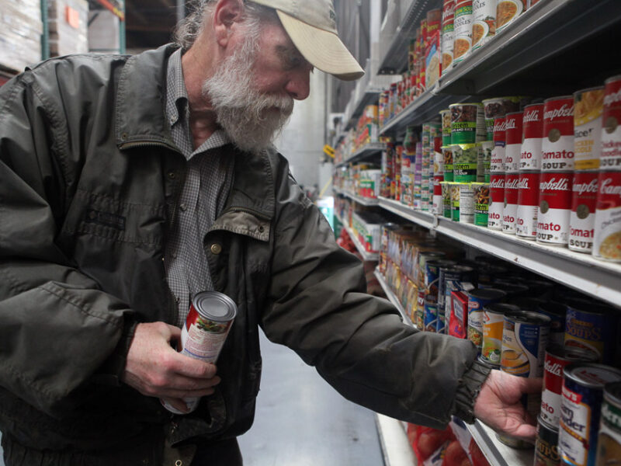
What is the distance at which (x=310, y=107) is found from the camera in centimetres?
1394

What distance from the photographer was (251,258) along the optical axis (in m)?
1.33

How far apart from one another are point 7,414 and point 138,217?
23.9 inches

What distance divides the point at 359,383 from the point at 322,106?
13.5m

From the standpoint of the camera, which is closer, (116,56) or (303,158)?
(116,56)

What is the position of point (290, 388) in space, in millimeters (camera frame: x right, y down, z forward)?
(-146, 1146, 3254)

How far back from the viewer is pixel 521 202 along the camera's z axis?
971 mm

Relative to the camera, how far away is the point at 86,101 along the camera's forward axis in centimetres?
121

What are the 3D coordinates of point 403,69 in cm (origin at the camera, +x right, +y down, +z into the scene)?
(70, -124, 334)

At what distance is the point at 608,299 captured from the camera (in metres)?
0.65

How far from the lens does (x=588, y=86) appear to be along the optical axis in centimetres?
131

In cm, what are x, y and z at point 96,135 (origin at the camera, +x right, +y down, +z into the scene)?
(-57, -26, 118)

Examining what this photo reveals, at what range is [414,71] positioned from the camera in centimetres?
215

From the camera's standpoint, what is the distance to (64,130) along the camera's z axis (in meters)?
1.14

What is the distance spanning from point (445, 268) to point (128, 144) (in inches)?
46.7

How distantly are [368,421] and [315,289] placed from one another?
185cm

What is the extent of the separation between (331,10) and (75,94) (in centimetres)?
79

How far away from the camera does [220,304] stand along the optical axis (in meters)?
1.14

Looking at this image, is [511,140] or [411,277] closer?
[511,140]

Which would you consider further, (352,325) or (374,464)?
(374,464)

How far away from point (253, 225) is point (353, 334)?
1.43 ft

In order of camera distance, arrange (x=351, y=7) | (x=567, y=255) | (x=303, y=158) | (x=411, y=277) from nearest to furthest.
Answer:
(x=567, y=255), (x=411, y=277), (x=351, y=7), (x=303, y=158)

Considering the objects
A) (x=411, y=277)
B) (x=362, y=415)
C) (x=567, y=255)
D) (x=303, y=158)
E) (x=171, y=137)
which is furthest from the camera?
(x=303, y=158)
